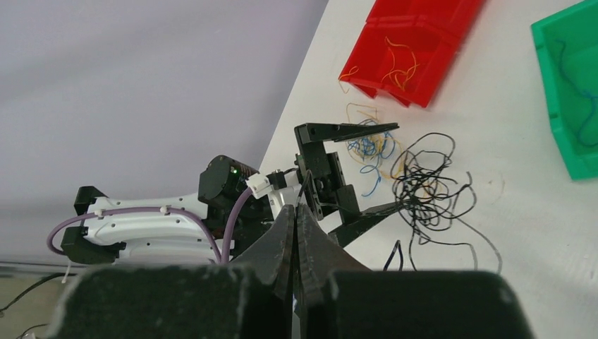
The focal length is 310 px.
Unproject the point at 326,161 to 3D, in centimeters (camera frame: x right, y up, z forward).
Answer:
(3.3, 1.0, 35.8)

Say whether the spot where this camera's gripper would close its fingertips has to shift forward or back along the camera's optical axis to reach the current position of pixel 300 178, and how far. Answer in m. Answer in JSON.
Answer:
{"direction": "forward", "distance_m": 0.194}

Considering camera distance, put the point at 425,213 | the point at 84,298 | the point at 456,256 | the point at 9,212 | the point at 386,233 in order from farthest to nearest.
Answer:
the point at 9,212 → the point at 386,233 → the point at 425,213 → the point at 456,256 → the point at 84,298

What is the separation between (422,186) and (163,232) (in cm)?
40.5

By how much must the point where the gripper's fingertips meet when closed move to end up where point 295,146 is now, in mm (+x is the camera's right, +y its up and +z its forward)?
(-5, 79, 639)

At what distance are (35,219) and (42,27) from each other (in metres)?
0.43

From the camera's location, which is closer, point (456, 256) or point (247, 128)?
point (456, 256)

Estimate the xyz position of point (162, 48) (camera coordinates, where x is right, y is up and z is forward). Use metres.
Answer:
(-0.334, 0.299, 0.739)

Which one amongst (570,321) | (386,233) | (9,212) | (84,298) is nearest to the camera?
(84,298)

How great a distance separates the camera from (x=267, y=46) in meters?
0.87

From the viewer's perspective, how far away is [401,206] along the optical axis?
0.37 meters

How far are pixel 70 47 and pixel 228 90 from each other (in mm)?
359

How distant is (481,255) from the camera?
0.40 meters

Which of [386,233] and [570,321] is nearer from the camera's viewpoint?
[570,321]

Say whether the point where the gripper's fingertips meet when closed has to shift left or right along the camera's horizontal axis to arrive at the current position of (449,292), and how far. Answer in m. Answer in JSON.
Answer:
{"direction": "right", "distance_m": 0.017}

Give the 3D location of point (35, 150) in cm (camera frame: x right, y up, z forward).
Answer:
(-58.5, 4.2, 66.7)

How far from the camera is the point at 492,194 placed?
408 mm

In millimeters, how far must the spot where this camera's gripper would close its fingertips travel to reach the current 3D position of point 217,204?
245

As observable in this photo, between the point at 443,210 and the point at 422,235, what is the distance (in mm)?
50

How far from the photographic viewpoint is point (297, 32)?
0.91 meters

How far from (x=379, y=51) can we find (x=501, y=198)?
373 millimetres

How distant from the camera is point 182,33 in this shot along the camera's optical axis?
75.3cm

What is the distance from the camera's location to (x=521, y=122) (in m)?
0.41

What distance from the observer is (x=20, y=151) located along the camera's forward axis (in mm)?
654

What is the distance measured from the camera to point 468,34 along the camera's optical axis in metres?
0.50

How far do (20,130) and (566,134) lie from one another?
93.9 centimetres
